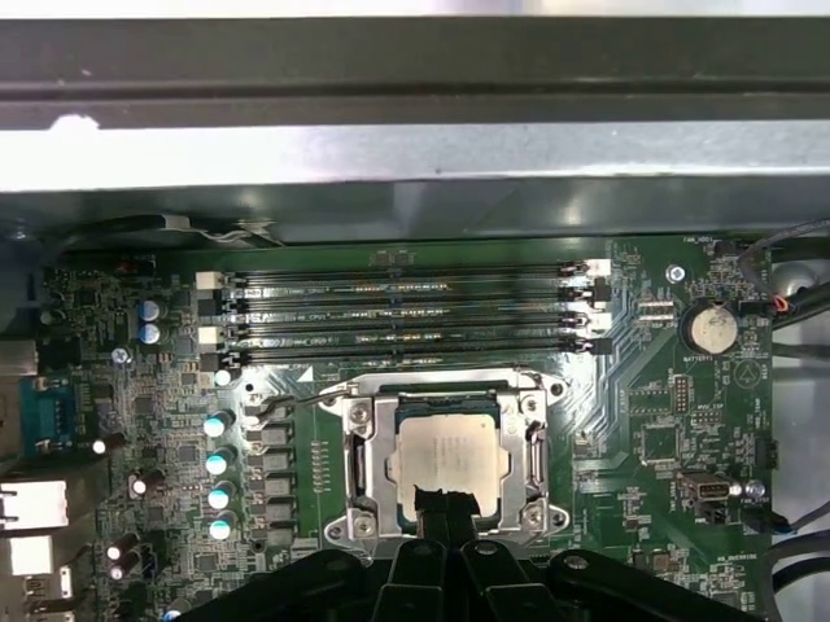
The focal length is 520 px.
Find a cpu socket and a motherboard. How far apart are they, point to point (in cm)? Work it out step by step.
Cpu socket: pixel (462, 430), depth ~ 20.8 cm
Motherboard: pixel (266, 401), depth ~ 21.0 cm
Offset across the image ~ 8.1 cm
Depth offset = 21.0 - 20.8 = 0.2 cm
Total distance = sqrt(offset across the image**2 + depth offset**2) = sqrt(8.1**2 + 0.2**2) = 8.1 cm
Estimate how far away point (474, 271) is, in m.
0.211
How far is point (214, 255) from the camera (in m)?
0.208
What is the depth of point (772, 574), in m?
0.235
